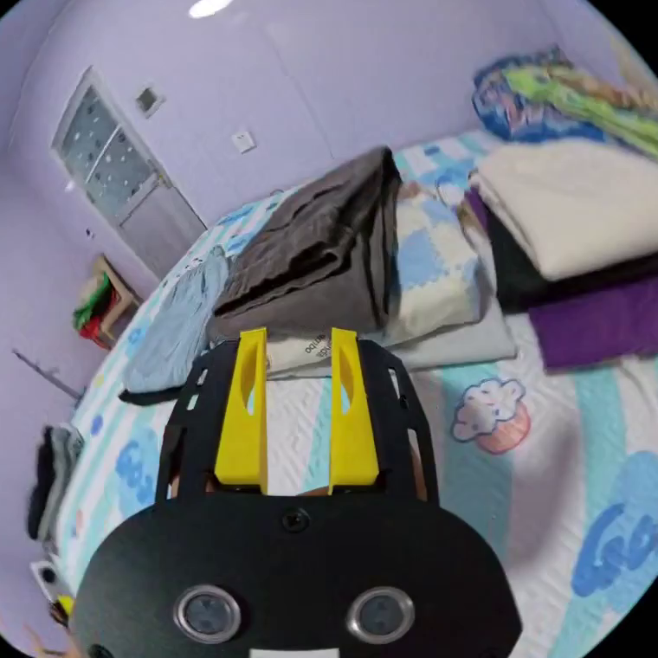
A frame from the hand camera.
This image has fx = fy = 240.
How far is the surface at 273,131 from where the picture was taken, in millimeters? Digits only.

1004

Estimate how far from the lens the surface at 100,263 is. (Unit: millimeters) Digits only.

1648

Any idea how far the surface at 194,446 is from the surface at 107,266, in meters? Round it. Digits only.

2.64

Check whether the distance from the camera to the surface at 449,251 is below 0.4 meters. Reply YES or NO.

YES

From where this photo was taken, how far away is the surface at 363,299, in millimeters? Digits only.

238

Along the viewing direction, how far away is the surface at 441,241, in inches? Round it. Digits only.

10

